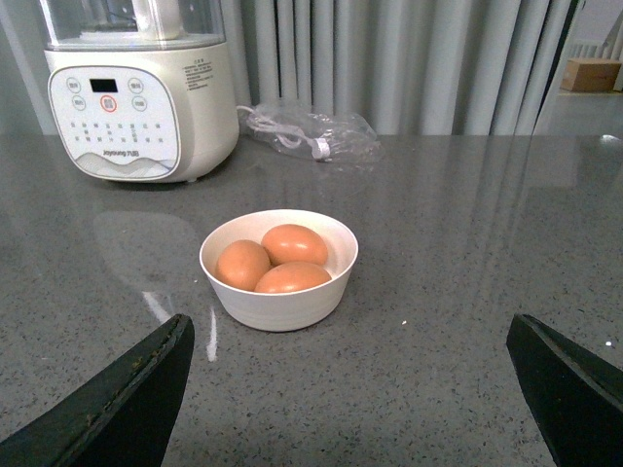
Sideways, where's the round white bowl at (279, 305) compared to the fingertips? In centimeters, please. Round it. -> Roughly 3 cm left for the round white bowl at (279, 305).
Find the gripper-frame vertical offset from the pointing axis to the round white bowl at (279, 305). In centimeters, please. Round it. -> The TCP, moving up or down in the tool frame to center on the round white bowl at (279, 305), needs to go 9 cm down.
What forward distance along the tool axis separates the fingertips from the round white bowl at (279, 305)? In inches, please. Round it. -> The round white bowl at (279, 305): 5 in.
